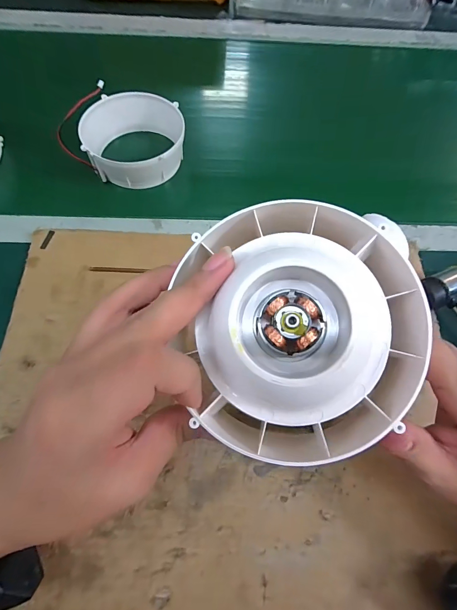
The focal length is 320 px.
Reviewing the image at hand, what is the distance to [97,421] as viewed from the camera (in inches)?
4.80

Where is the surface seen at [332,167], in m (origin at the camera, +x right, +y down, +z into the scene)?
(0.304, -0.400, 0.922)

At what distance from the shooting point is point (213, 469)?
0.28 metres

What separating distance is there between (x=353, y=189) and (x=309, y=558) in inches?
37.33

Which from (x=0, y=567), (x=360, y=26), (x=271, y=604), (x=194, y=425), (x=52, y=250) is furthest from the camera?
(x=360, y=26)

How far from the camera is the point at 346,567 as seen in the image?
0.833ft

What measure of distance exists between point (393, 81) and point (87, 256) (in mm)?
849

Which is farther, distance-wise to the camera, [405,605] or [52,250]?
[52,250]

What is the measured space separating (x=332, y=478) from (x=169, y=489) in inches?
5.65

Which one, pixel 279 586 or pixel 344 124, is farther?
pixel 344 124

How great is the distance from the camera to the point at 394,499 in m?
0.28

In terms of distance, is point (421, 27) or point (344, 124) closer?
point (421, 27)

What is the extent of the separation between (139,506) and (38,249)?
0.29 meters

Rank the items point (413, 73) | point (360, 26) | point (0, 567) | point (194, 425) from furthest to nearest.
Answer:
point (413, 73) → point (360, 26) → point (0, 567) → point (194, 425)

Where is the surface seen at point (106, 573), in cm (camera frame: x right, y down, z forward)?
(-9.6, 21.1, 24.9)

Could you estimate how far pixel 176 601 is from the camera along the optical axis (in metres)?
0.24

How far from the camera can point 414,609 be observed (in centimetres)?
24.7

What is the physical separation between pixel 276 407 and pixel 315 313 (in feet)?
0.16

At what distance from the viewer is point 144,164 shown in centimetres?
38.1

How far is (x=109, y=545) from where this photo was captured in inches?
10.12

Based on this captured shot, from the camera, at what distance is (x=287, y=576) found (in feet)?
0.82

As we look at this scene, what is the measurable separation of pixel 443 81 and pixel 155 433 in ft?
3.28

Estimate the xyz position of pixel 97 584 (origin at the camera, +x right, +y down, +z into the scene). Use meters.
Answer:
(-0.102, 0.218, 0.247)
